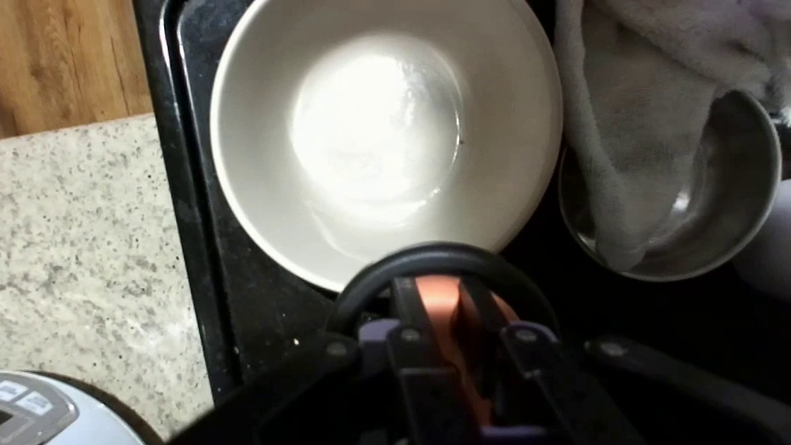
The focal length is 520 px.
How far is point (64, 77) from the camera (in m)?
1.25
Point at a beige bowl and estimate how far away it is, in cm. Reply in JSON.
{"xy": [386, 112], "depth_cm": 29.9}
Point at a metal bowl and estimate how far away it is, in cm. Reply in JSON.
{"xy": [726, 197], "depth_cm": 29.4}
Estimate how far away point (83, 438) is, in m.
0.35
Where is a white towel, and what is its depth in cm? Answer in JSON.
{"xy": [654, 55], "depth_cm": 25.1}
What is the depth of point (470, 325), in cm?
14.8
